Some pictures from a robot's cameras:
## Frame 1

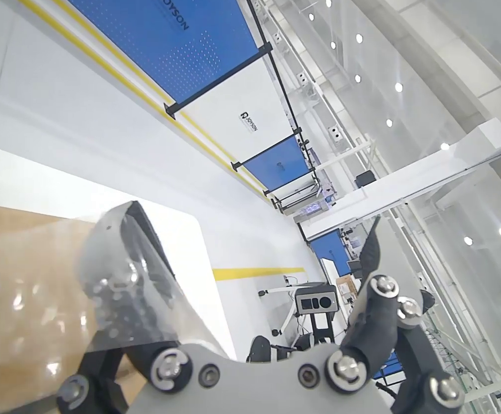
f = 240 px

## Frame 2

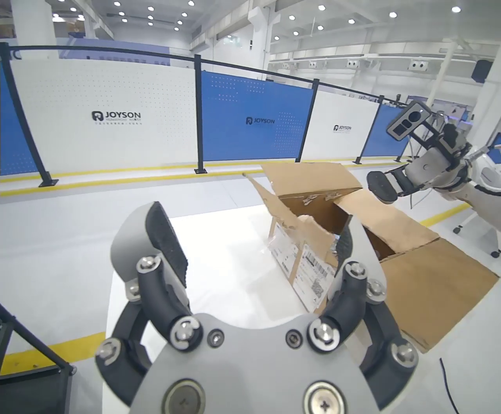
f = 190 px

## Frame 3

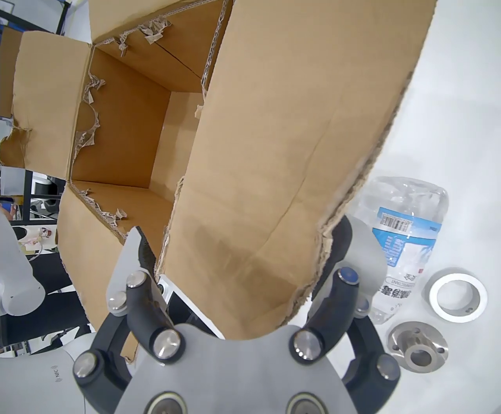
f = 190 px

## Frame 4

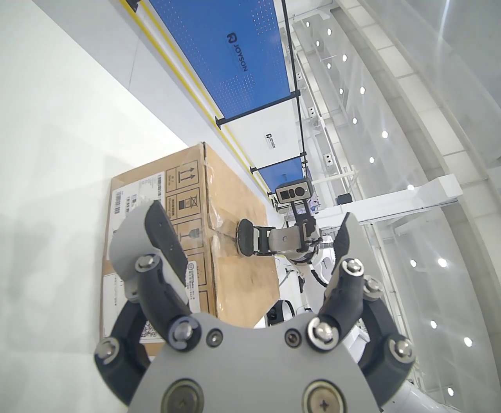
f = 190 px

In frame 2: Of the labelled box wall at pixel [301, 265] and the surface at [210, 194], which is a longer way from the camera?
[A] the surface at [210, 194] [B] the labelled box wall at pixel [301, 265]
A
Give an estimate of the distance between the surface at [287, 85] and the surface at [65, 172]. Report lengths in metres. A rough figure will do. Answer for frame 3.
0.4 meters.
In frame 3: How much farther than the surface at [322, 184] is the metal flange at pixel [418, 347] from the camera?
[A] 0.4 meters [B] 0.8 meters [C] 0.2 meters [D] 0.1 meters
D
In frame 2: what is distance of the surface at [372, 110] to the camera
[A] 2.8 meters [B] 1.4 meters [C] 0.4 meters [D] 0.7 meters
A
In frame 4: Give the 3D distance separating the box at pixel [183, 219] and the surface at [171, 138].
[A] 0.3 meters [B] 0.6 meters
A
